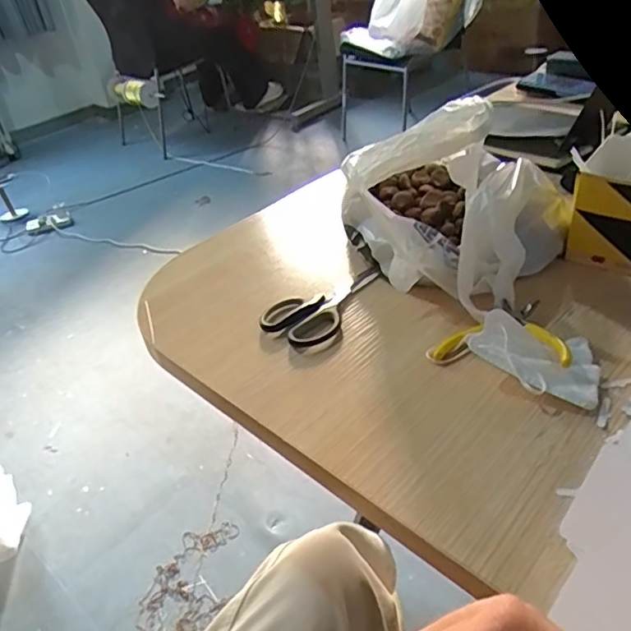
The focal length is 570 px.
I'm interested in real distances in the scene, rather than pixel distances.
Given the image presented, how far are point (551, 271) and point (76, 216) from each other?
2430 millimetres

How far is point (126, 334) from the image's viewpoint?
1.91m

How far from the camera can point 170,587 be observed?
45.70 inches

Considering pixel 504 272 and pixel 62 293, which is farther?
pixel 62 293

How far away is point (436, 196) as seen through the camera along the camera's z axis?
64.5 cm

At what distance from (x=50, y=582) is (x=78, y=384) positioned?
0.67 m

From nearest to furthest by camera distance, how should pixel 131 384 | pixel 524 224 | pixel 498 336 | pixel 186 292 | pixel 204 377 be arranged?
pixel 498 336 < pixel 204 377 < pixel 524 224 < pixel 186 292 < pixel 131 384

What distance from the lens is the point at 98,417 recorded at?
1.60m

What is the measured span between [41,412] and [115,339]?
337 millimetres

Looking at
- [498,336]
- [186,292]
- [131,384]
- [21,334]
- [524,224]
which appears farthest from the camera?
[21,334]

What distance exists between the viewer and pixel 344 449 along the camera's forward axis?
433 millimetres

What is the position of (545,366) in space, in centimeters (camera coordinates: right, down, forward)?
(18.3, 4.0, 45.6)

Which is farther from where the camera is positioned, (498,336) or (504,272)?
(504,272)

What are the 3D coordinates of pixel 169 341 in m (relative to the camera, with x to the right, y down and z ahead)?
(-0.146, 0.026, 0.573)

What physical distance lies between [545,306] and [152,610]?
987 millimetres

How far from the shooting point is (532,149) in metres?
0.80

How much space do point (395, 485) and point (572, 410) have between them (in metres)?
0.15

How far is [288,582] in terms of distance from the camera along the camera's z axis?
0.55 meters

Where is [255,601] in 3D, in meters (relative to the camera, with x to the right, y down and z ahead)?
(-0.056, 0.270, 0.540)

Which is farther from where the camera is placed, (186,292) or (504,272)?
(186,292)

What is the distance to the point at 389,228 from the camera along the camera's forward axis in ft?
1.82

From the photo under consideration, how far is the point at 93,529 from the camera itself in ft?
4.24

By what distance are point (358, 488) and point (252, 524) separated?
35.84 inches
